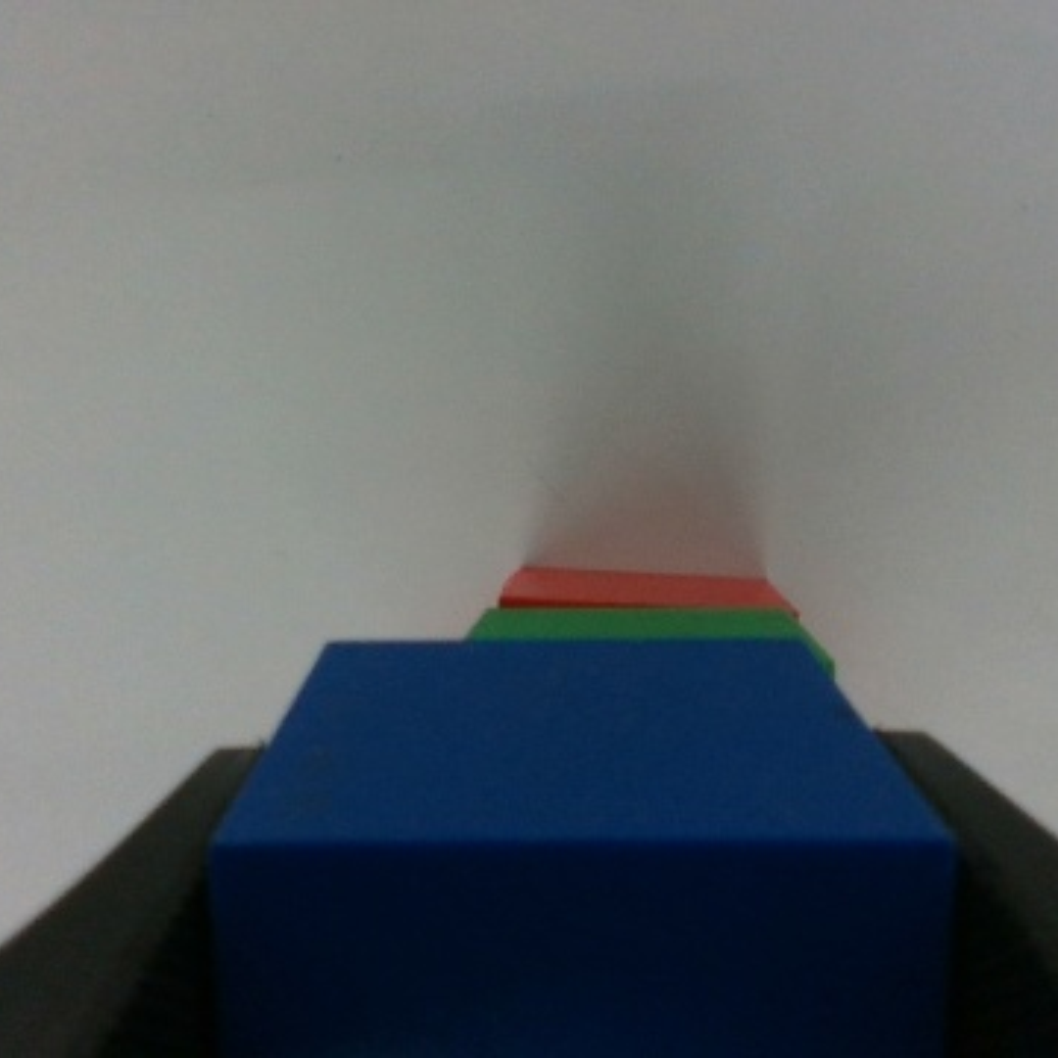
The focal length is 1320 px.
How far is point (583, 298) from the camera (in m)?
0.26
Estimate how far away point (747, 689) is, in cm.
13.2
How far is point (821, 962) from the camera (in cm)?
9.8
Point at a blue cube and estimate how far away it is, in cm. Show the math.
Pixel: (583, 847)
Opposite edges: (213, 849), (950, 849)
Size in the image = 950 - 213 = 737 px
Real size ~ 5.5 cm
Distance = focal length * real size / size in the image = 1320 * 5.5 / 737 = 9.9 cm
